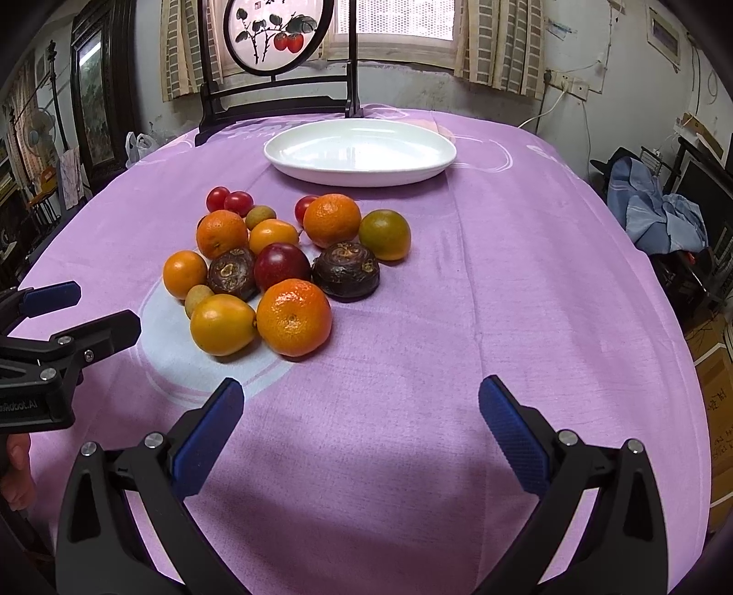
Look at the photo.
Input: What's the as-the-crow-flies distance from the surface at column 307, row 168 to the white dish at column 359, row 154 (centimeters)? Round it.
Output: roughly 14 cm
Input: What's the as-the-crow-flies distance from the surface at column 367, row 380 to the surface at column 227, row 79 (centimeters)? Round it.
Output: roughly 141 cm
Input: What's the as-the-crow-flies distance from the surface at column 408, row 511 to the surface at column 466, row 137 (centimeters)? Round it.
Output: roughly 51 cm
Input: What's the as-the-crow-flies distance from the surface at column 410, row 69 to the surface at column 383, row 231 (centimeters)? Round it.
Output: roughly 105 cm
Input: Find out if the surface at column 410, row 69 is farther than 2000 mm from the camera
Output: no
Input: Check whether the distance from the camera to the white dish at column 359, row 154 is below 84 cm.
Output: yes
